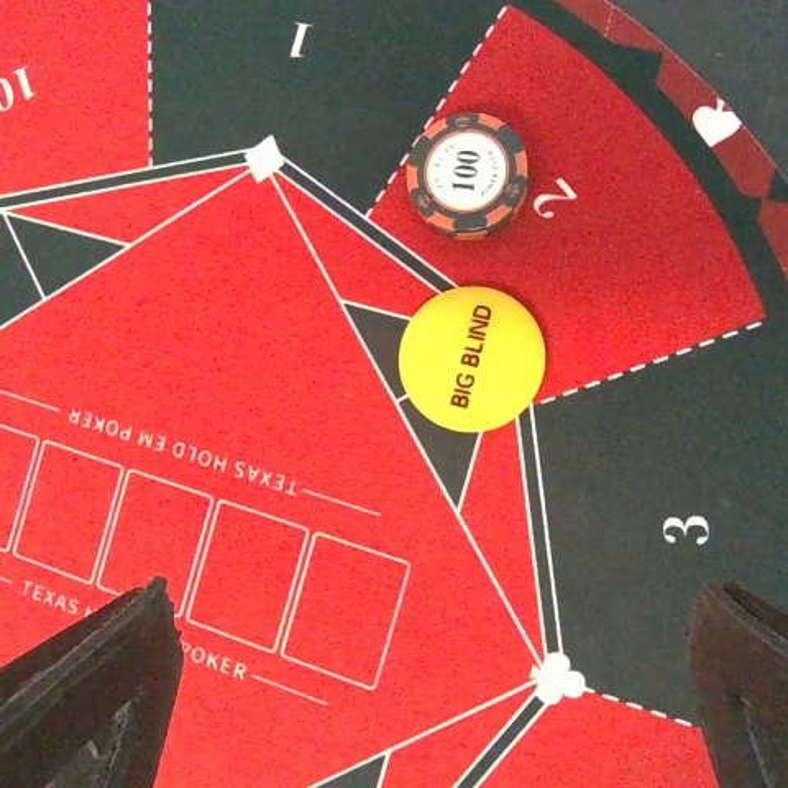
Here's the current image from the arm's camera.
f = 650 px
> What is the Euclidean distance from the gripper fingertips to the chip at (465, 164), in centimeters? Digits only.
15.9
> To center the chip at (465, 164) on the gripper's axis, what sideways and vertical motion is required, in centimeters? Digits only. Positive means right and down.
1.1, -4.8
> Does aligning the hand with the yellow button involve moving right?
yes
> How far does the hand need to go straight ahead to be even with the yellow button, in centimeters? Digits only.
12.9
